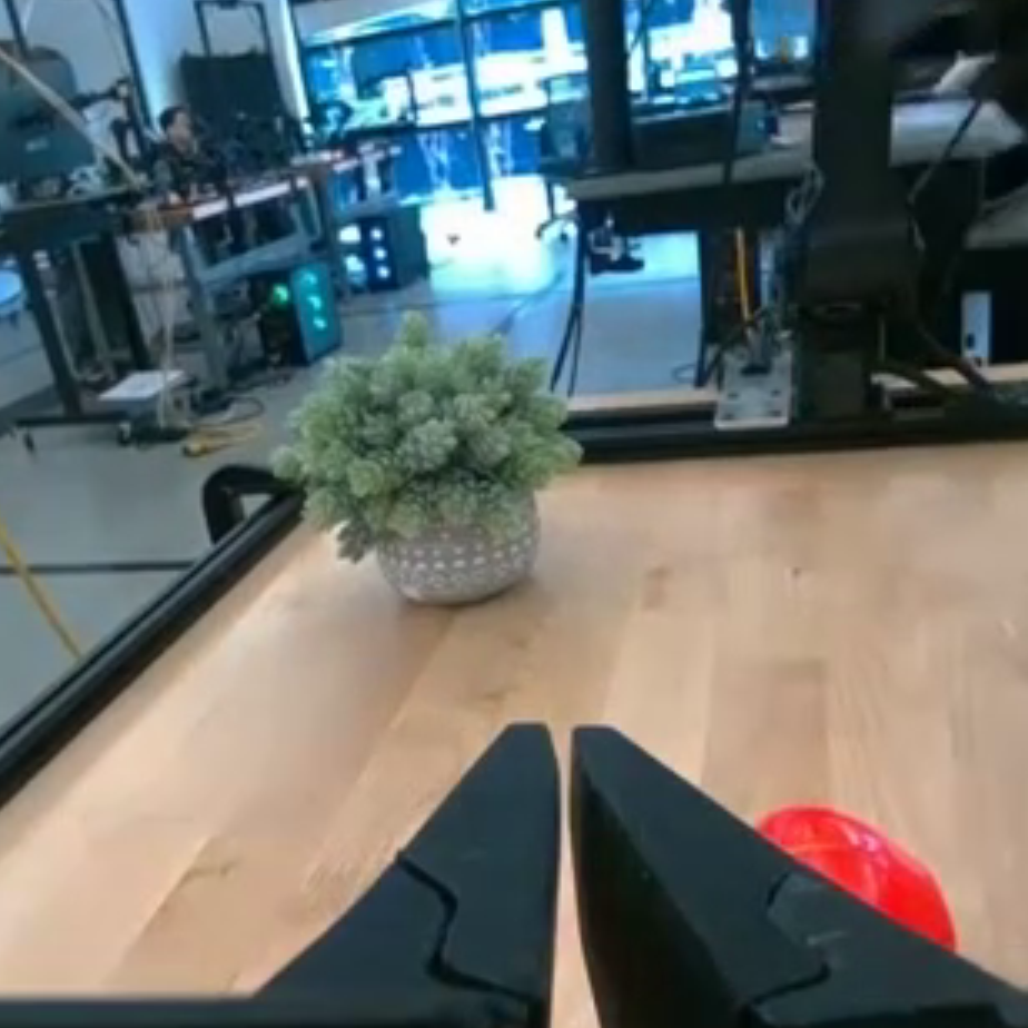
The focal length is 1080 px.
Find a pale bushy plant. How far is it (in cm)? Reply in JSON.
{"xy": [428, 448], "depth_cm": 52.0}
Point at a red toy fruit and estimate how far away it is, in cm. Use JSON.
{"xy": [842, 849], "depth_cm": 30.5}
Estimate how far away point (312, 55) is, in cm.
469.5
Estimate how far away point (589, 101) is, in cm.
121.1
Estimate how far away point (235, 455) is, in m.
3.905
